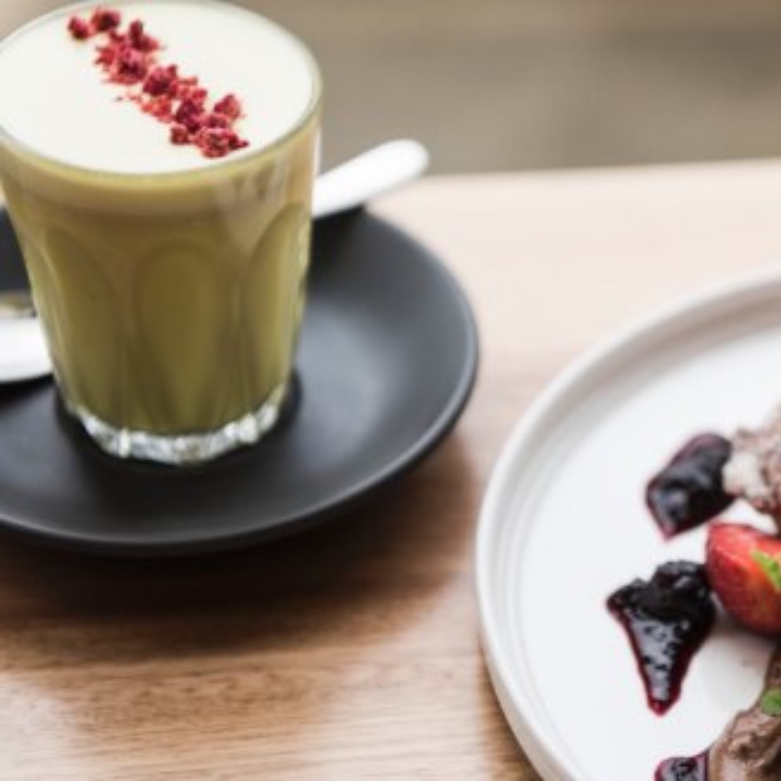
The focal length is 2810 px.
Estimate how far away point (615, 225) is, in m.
0.701
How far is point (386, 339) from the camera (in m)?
0.636
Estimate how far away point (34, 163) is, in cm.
55.6
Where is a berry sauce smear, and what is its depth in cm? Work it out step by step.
Position in the image: (665, 627)
Opposite edges: (658, 715), (672, 563)
Size in the image = sqrt((672 - 658)**2 + (715 - 563)**2) = 153 px
Actual size ~ 3.1 cm
Distance from the camera = focal length * actual size / size in the image = 2810 * 3.1 / 153 = 56.9 cm
